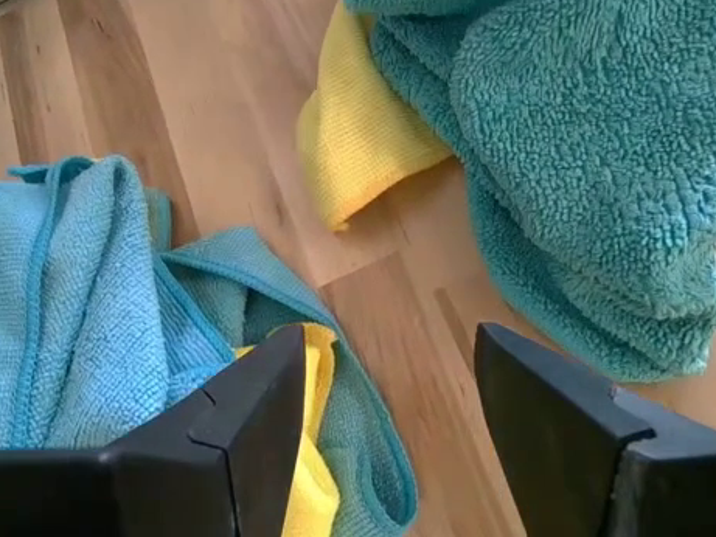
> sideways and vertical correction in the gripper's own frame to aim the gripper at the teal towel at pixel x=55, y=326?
0.111 meters to the left / 0.026 meters down
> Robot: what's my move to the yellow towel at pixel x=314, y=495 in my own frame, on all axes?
0.022 meters to the left / 0.069 meters down / 0.025 meters forward
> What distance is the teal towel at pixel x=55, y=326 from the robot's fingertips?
0.126 meters
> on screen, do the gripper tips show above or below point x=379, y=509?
above
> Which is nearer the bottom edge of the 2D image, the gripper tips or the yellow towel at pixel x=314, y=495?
the yellow towel at pixel x=314, y=495
